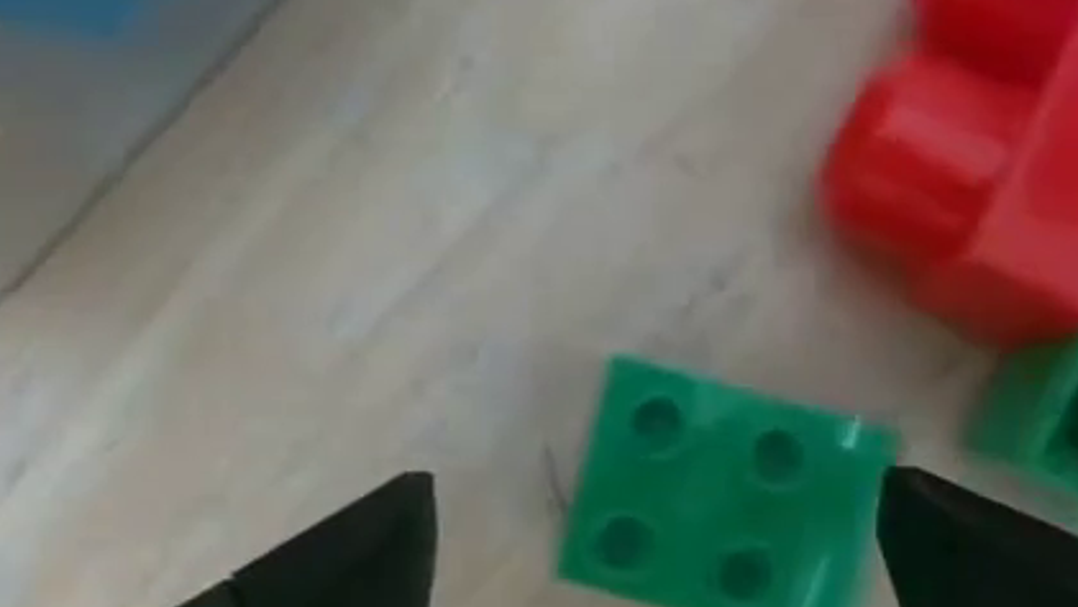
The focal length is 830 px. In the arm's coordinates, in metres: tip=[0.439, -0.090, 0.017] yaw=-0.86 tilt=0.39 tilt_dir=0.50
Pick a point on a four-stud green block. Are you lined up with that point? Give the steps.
Four-stud green block: at (725, 498)
Spot straight below the gripper: (649, 494)
Error right in the image ≈ 0.010 m
Error up in the image ≈ -0.001 m
Image right, in the arm's axes = (cos(yaw), sin(yaw)) = (cos(-0.86), sin(-0.86)) = (0.652, -0.758)
Image up, in the arm's axes = (-sin(yaw), cos(yaw)) = (0.758, 0.652)
Move = error right × image right + error up × image up = 0.010 × (0.652, -0.758) + (-0.001) × (0.758, 0.652) = (0.006, -0.008) m
New position = tip + move = (0.439, -0.090) + (0.006, -0.008) = (0.445, -0.098) m
Distance to move = √(0.006² + (-0.008)²) = 0.010 m
Lined up (within 0.02 m)? 0.010 < 0.02, so yes
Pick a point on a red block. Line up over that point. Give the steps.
Red block: at (1043, 101)
Spot straight below the gripper: (649, 494)
Error right in the image ≈ 0.044 m
Error up in the image ≈ 0.048 m
Image right, in the arm's axes = (cos(yaw), sin(yaw)) = (cos(-0.86), sin(-0.86)) = (0.652, -0.758)
Image up, in the arm's axes = (-sin(yaw), cos(yaw)) = (0.758, 0.652)
Move = error right × image right + error up × image up = 0.044 × (0.652, -0.758) + 0.048 × (0.758, 0.652) = (0.065, -0.002) m
New position = tip + move = (0.439, -0.090) + (0.065, -0.002) = (0.504, -0.092) m
Distance to move = √(0.065² + (-0.002)²) = 0.065 m
Lined up before the move (within 0.02 m)? 0.065 ≥ 0.02, so no
